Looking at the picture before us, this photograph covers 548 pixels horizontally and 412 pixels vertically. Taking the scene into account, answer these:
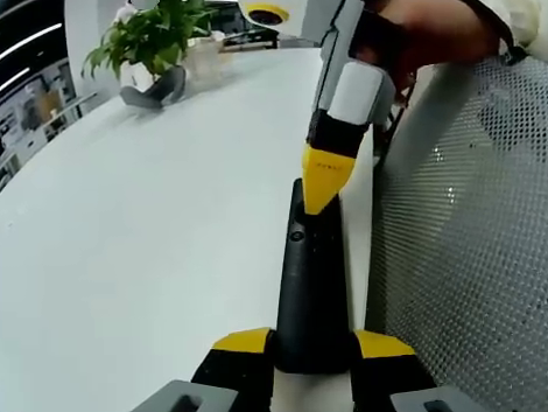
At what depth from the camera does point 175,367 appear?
113 mm

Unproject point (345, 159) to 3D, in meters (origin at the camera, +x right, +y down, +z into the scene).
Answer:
(0.039, -0.026, 0.130)

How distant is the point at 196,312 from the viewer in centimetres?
14.1

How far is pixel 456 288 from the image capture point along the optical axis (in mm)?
97

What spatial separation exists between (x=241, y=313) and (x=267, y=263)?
40 millimetres

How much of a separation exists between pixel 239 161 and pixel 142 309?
18.1 cm

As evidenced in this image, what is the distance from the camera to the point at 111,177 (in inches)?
11.42

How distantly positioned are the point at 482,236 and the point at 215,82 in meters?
0.656

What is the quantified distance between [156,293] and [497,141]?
236mm

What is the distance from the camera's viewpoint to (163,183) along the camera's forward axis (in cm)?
25.6

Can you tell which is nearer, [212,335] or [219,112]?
[212,335]

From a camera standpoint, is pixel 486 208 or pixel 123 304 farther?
pixel 123 304

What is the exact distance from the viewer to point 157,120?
1.419ft

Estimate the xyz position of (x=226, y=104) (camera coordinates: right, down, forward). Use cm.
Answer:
(-9.5, -19.1, 43.8)

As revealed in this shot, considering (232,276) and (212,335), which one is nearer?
(212,335)

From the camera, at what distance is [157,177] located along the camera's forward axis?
267 millimetres

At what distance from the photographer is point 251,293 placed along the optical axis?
0.485 ft
